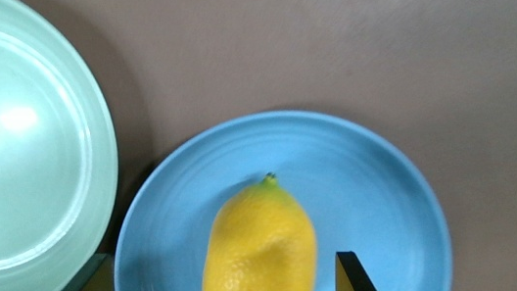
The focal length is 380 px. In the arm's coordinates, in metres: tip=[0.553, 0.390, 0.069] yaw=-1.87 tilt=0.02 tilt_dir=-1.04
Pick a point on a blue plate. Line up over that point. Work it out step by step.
Blue plate: at (395, 207)
Where the gripper would land: (227, 233)
Error right in the image: about 0.098 m
Error up in the image: about 0.000 m
Image right, in the arm's axes = (cos(yaw), sin(yaw)) = (cos(-1.87), sin(-1.87)) = (-0.295, -0.956)
Image up, in the arm's axes = (-sin(yaw), cos(yaw)) = (0.956, -0.295)
Move = error right * image right + error up * image up = 0.098 * (-0.295, -0.956) + 0.000 * (0.956, -0.295) = (-0.029, -0.094) m
New position = tip + move = (0.553, 0.390) + (-0.029, -0.094) = (0.524, 0.296) m
Distance to move = sqrt((-0.029)^2 + (-0.094)^2) = 0.098 m
Already lined up (within 0.02 m)? 0.098 >= 0.02, so no
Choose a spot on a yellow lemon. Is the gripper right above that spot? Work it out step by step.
Yellow lemon: at (259, 261)
Where the gripper would land: (227, 233)
Error right in the image: about 0.016 m
Error up in the image: about -0.010 m
Image right, in the arm's axes = (cos(yaw), sin(yaw)) = (cos(-1.87), sin(-1.87)) = (-0.295, -0.956)
Image up, in the arm's axes = (-sin(yaw), cos(yaw)) = (0.956, -0.295)
Move = error right * image right + error up * image up = 0.016 * (-0.295, -0.956) + (-0.010) * (0.956, -0.295) = (-0.014, -0.012) m
New position = tip + move = (0.553, 0.390) + (-0.014, -0.012) = (0.539, 0.378) m
Distance to move = sqrt((-0.014)^2 + (-0.012)^2) = 0.018 m
Lined up (within 0.02 m)? 0.018 < 0.02, so yes
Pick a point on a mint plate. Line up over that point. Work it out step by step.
Mint plate: at (3, 148)
Where the gripper would land: (227, 233)
Error right in the image: about -0.129 m
Error up in the image: about 0.040 m
Image right, in the arm's axes = (cos(yaw), sin(yaw)) = (cos(-1.87), sin(-1.87)) = (-0.295, -0.956)
Image up, in the arm's axes = (-sin(yaw), cos(yaw)) = (0.956, -0.295)
Move = error right * image right + error up * image up = -0.129 * (-0.295, -0.956) + 0.040 * (0.956, -0.295) = (0.076, 0.112) m
New position = tip + move = (0.553, 0.390) + (0.076, 0.112) = (0.629, 0.502) m
Distance to move = sqrt(0.076^2 + 0.112^2) = 0.135 m
Already lined up (within 0.02 m)? 0.135 >= 0.02, so no
